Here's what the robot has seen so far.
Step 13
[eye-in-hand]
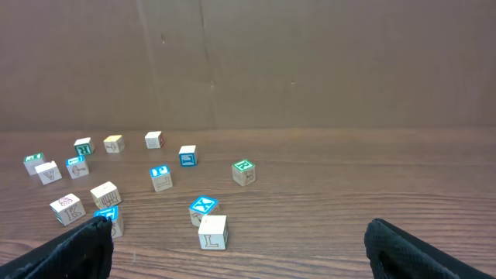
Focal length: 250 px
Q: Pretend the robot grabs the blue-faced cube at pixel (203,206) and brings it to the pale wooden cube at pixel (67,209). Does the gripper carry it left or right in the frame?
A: left
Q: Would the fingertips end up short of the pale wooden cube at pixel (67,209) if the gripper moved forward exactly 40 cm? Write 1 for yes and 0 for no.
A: 0
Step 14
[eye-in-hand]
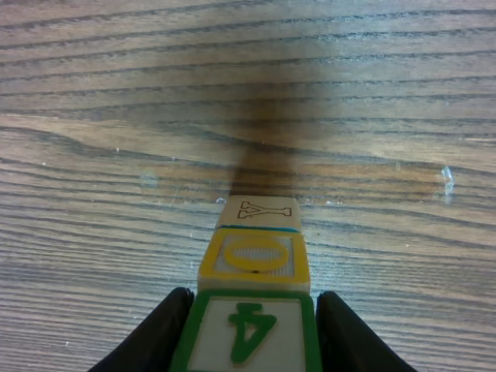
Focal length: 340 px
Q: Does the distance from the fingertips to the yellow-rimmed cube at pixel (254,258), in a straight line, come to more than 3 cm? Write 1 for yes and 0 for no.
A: 0
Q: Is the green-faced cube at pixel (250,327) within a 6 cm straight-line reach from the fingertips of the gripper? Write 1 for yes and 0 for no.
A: 1
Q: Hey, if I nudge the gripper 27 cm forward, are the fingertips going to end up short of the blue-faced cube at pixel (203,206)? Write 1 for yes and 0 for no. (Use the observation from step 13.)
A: 0
